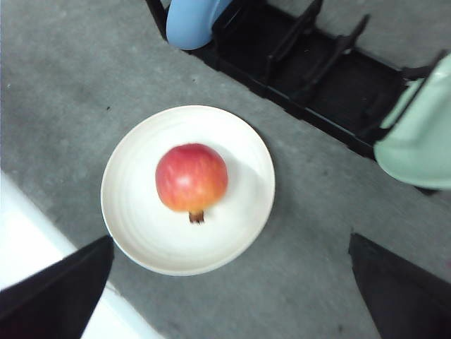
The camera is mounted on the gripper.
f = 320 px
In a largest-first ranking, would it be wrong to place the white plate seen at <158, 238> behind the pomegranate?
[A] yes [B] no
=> A
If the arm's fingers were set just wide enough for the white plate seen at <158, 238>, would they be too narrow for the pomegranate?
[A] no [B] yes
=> A
